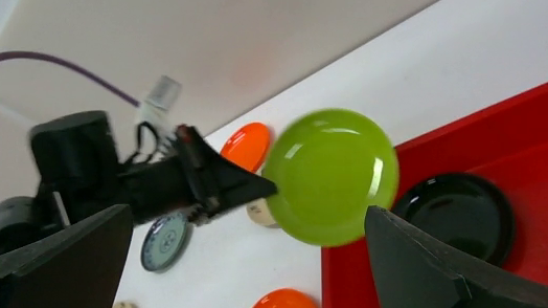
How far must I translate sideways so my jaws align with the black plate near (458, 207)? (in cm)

right 23.5 centimeters

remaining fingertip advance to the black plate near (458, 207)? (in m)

0.189 meters

